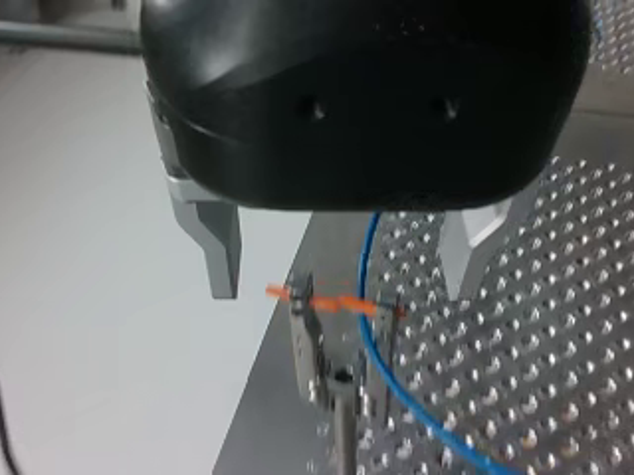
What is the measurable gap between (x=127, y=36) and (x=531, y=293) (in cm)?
54.8

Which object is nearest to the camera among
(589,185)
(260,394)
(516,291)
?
(260,394)

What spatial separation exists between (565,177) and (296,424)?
10.73 inches

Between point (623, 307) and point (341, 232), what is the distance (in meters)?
0.180

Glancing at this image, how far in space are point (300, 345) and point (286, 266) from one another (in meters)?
0.227

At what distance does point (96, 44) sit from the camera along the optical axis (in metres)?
0.709

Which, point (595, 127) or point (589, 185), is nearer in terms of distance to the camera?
point (589, 185)

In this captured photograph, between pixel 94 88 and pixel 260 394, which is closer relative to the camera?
pixel 260 394

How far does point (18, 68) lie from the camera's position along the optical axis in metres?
0.661

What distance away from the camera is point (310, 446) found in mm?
311

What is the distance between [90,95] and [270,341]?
380mm

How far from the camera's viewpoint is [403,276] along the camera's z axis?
389 millimetres

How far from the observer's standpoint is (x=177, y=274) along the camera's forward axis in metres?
0.419

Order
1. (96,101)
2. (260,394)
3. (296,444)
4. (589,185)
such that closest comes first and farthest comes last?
1. (296,444)
2. (260,394)
3. (589,185)
4. (96,101)

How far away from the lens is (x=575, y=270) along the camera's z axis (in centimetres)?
38.7

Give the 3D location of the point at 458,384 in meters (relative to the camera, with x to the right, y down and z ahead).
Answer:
(0.078, 0.082, 0.333)

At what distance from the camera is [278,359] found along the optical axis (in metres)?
0.351

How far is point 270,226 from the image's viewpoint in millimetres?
446

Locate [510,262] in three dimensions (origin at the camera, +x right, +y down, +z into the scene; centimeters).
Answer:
(12.5, 1.6, 39.4)

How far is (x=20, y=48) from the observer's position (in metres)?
0.709

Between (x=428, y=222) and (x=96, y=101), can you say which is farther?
(x=96, y=101)

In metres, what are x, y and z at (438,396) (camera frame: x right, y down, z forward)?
(0.066, 0.087, 0.328)

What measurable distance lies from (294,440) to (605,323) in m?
0.194
